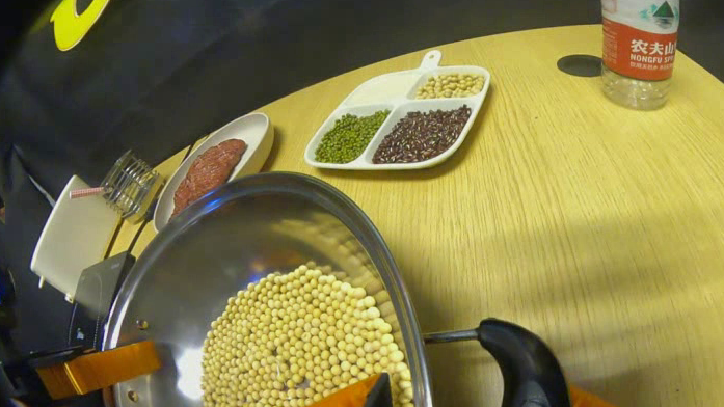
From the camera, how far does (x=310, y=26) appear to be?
0.439 m

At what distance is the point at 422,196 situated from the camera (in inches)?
9.38

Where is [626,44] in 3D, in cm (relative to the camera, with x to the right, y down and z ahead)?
(18.1, -14.8, 16.5)

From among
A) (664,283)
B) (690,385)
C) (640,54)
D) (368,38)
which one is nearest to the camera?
(690,385)

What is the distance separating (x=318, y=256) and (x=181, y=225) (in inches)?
4.69

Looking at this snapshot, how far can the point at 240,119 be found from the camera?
0.471 m

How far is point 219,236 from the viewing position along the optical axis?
0.232 m

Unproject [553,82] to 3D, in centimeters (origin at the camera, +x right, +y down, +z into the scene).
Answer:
(17.8, -14.5, 27.3)

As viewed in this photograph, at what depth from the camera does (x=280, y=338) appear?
7.52 inches

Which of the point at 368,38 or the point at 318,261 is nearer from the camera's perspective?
the point at 318,261

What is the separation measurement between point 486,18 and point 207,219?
1.463 feet

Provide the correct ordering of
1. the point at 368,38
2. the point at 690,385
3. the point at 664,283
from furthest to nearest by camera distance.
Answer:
the point at 368,38, the point at 664,283, the point at 690,385

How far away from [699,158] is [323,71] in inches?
20.08

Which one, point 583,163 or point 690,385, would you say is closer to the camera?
point 690,385

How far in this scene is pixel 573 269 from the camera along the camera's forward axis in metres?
0.148

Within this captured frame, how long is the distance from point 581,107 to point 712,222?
0.159 m

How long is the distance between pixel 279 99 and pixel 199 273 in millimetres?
411

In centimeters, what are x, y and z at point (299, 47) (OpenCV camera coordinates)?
(-11.4, -27.6, 47.1)

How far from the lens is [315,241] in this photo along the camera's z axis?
0.199 meters

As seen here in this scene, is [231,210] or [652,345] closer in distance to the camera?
[652,345]

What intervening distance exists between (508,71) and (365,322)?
0.322 metres

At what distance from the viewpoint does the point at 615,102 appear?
0.704ft

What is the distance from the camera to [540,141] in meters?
0.224
